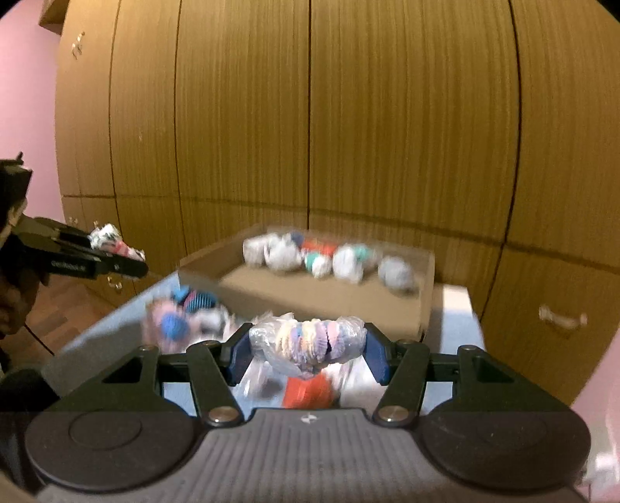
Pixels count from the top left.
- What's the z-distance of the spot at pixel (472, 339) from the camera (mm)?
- 285 mm.
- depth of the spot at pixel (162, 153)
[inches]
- 23.2 in.
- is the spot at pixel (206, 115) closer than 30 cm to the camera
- No.
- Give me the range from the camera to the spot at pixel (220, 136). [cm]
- 50.9 cm.
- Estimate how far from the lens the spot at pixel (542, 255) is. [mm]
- 344 mm.
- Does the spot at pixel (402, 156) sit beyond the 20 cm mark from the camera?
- Yes.
